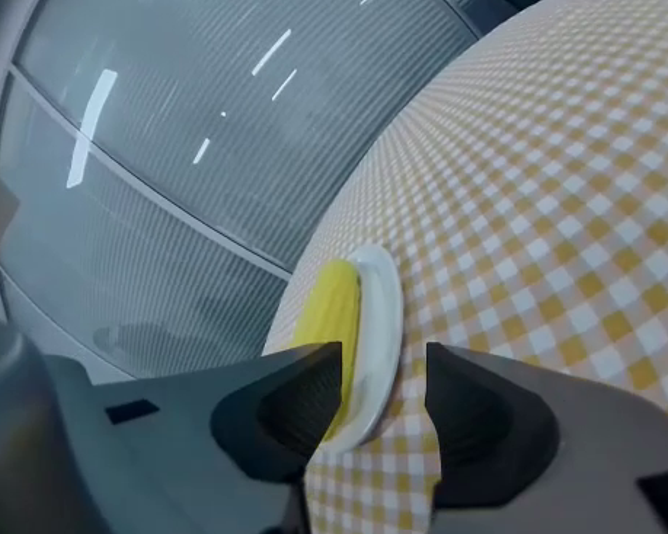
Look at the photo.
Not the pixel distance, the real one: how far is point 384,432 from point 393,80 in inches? 29.3
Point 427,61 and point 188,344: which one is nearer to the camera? point 427,61
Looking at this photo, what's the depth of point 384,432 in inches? 4.6
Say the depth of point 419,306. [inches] 5.6
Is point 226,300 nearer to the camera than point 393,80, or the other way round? point 393,80
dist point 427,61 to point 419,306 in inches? 29.0
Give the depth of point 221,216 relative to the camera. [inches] 25.7
